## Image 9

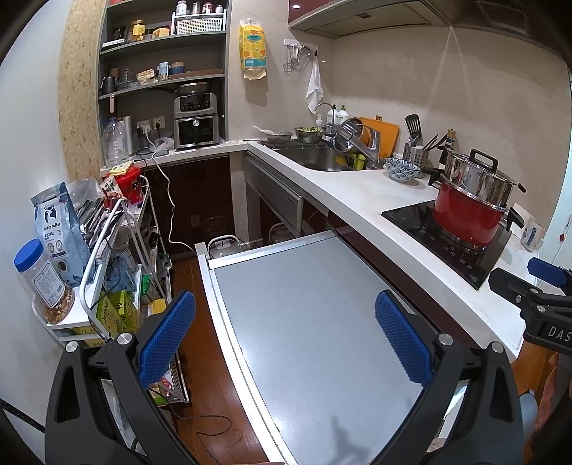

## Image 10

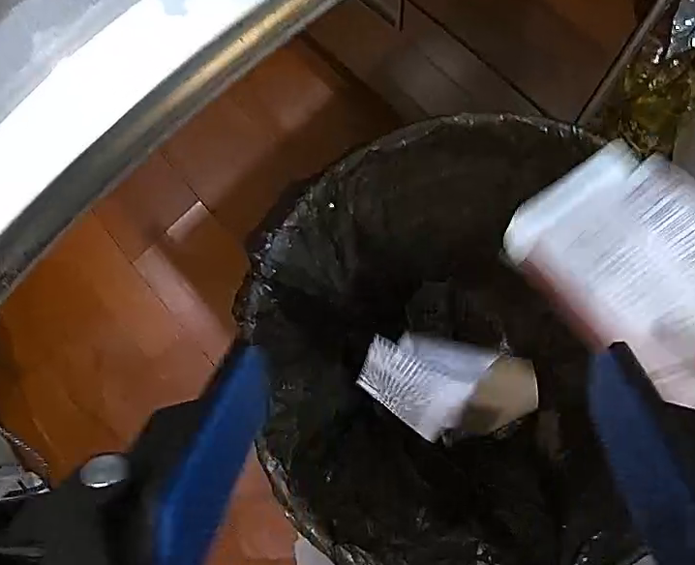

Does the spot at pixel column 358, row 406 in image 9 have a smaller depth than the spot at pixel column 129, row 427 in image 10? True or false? True
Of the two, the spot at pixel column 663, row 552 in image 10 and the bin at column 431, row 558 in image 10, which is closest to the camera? The spot at pixel column 663, row 552 in image 10
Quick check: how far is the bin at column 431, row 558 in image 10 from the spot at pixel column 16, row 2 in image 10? 30.6 cm
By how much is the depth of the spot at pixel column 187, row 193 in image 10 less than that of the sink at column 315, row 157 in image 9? 42.8 cm
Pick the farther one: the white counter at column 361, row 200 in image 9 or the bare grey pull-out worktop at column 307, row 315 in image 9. The white counter
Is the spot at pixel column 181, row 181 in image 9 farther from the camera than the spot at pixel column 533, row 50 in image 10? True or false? True
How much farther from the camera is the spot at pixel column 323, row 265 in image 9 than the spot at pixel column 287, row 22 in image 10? 40.9 cm
